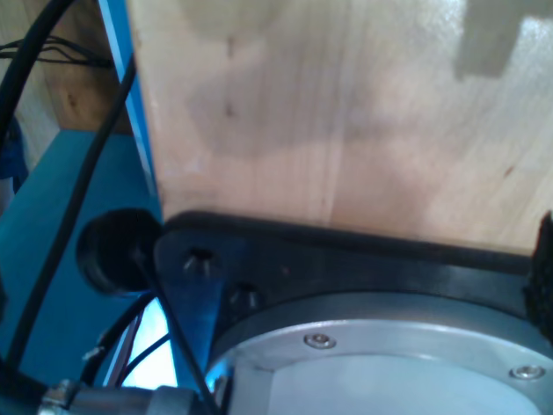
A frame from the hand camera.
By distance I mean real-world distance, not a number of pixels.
Measure the straight-line distance from the spot at 421,263 to the spot at 271,141.
roughly 47 millimetres

From this vantage point, how far off is the spot at 531,356?
roughly 136 millimetres

Of the two, the spot at 271,141 and the spot at 298,404, which one is farther back?
the spot at 298,404

What's the range from the camera to the spot at 360,29?
roughly 95 millimetres

Looking at this photo, what's the depth of the spot at 382,150?
roughly 113 millimetres

In this picture, how far from the camera is the spot at 421,263?
roughly 129 millimetres

Guess how far the spot at 367,134 is from the lens.
roughly 111 millimetres

Measure the straight-line distance from the spot at 382,150 to the spot at 298,404.
roughly 68 millimetres

